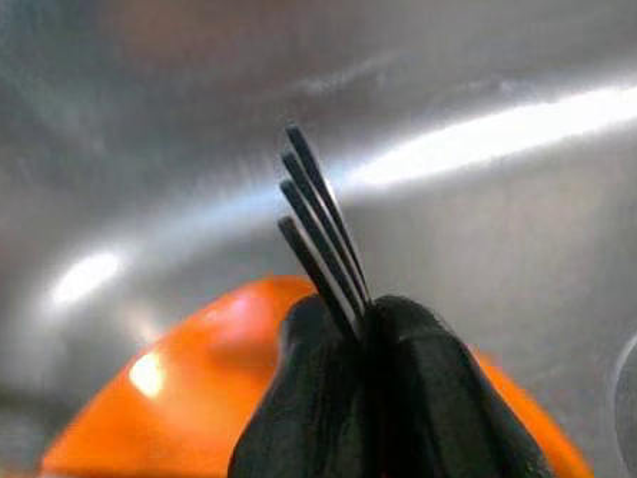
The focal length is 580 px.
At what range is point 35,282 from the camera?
30.8 centimetres

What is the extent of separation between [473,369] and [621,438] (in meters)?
0.18

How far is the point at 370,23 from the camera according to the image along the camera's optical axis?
26.1 cm

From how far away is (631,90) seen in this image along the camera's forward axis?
0.26 meters

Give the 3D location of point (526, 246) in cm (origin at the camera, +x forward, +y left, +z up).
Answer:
(25.5, -9.2, -0.4)

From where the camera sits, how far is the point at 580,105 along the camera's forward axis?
0.27 metres

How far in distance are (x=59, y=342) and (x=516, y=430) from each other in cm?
28.9

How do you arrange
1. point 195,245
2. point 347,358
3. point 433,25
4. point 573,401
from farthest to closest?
1. point 195,245
2. point 433,25
3. point 573,401
4. point 347,358

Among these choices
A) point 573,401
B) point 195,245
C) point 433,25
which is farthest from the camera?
point 195,245

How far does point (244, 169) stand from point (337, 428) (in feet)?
0.82

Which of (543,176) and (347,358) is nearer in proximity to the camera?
(347,358)

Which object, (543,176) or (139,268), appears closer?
(543,176)

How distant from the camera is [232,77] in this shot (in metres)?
0.27

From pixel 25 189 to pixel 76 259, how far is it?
1.76 inches

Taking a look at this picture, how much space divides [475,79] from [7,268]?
0.845ft

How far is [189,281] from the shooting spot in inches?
11.70

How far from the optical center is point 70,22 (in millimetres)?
248

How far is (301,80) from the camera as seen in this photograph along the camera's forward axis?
279mm

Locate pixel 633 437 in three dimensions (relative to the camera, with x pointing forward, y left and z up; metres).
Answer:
(0.210, -0.117, -0.074)

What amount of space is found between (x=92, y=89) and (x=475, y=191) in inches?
7.33

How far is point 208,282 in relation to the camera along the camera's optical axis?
293 millimetres

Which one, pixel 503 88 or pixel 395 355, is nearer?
pixel 395 355

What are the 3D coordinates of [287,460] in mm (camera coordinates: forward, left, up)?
(60, 3, -24)
